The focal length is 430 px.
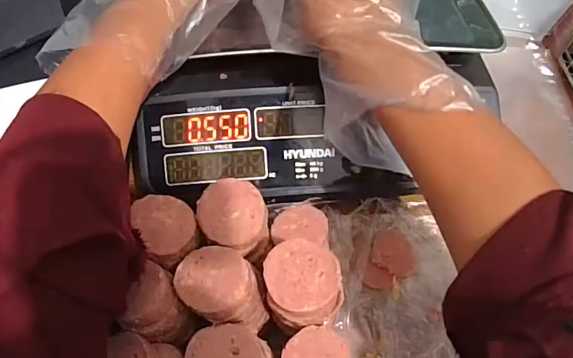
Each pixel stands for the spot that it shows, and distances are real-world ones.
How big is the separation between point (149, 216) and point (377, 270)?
7.75 inches

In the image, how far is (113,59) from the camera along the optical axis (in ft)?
0.705

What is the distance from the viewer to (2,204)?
149 millimetres

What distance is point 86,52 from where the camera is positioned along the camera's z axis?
214 millimetres

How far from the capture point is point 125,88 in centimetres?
21.5

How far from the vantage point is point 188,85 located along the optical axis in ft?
1.130

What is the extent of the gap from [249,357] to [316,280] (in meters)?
0.059

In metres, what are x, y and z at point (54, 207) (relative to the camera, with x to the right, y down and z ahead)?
(-0.096, 0.010, 0.161)

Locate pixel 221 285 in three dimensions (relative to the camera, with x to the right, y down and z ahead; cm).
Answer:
(-3.7, 6.1, 24.0)

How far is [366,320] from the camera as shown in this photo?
34.0 cm

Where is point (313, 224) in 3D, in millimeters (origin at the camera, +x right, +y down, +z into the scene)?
(20, 33, 317)

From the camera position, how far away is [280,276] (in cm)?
24.7

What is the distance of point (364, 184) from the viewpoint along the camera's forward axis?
377 mm

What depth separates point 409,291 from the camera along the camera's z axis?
350 millimetres
